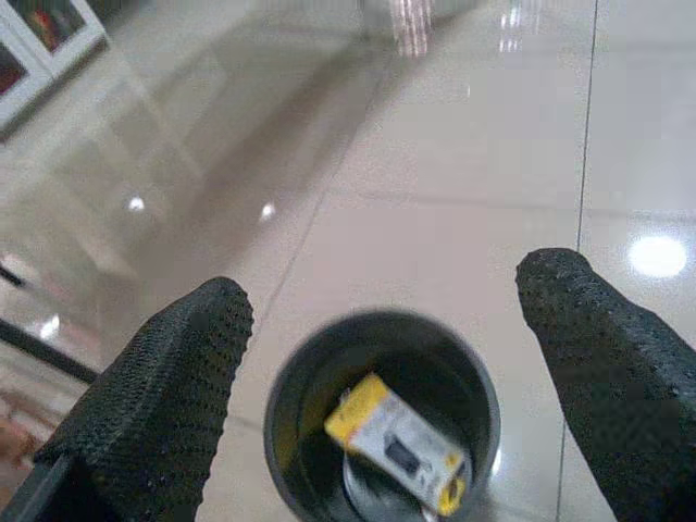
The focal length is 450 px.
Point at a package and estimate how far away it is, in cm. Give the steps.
Position in the image: (373, 424)
Edge pixels: (385, 471), (426, 423)
Apparent size = sqrt((426 - 385)^2 + (471 - 423)^2) = 63 px
Physical size: about 8.6 cm
Depth = focal length * physical size / apparent size = 450 * 8.6 / 63 = 61.4 cm
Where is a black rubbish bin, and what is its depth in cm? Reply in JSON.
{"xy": [310, 481], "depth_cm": 53.9}
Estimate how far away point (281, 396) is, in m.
0.519
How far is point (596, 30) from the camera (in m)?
1.170
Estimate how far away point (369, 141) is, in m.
1.110
